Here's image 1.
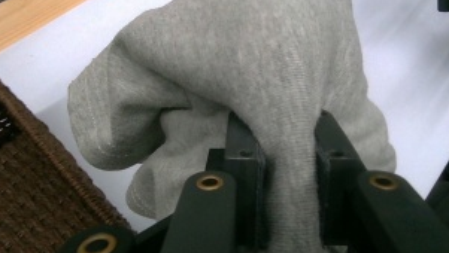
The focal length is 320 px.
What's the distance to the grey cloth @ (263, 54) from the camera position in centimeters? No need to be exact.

~8 cm

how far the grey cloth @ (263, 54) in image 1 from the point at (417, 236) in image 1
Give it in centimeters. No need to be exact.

~5 cm

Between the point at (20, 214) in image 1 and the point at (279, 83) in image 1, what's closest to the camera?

the point at (279, 83) in image 1

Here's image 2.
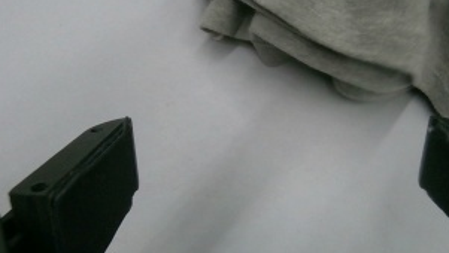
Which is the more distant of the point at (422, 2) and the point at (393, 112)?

the point at (393, 112)

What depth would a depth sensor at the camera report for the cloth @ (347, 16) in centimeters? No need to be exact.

~15 cm

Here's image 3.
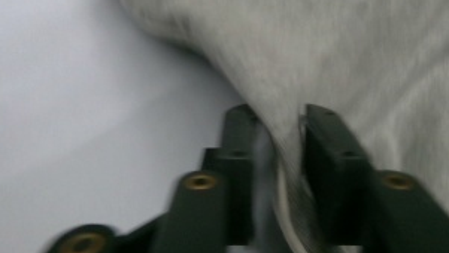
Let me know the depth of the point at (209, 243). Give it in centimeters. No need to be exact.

~6 cm

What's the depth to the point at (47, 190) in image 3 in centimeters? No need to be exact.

~13 cm

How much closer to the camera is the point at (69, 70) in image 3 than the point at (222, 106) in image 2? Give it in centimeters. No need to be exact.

3 cm

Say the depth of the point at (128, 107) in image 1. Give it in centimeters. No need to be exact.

~14 cm

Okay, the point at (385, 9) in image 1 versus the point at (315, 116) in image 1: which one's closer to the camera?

the point at (315, 116) in image 1

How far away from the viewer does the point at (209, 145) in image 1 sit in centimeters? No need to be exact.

~11 cm

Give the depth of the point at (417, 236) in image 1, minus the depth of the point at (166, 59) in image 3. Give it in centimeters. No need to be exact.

-11 cm

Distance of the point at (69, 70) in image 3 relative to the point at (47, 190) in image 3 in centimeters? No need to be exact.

~6 cm

